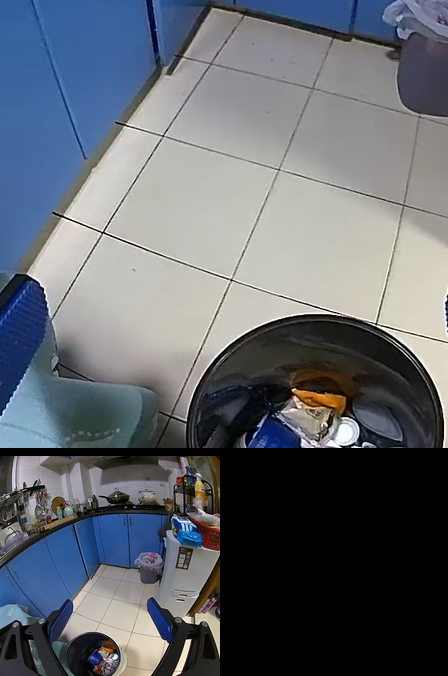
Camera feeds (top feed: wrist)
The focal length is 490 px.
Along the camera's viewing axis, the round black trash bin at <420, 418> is 41.6 centimetres out.
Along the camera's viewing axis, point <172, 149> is 114.9 centimetres out.
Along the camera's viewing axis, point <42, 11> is 74.9 centimetres out.
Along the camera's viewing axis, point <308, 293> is 93.9 centimetres out.
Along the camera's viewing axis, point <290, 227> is 102.3 centimetres out.
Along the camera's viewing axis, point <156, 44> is 119.2 centimetres out.
